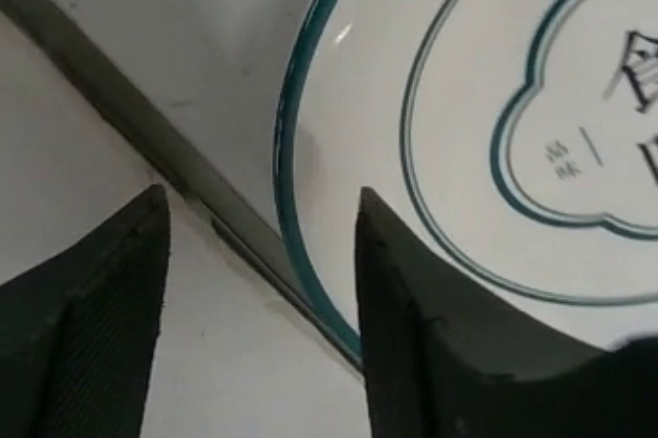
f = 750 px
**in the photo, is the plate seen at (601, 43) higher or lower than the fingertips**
In the photo, the plate seen at (601, 43) appears higher than the fingertips.

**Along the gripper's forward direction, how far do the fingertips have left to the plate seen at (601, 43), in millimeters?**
It's 45 millimeters.

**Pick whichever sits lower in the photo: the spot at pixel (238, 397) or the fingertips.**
The spot at pixel (238, 397) is lower in the photo.

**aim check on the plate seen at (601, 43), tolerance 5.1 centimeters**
Nope

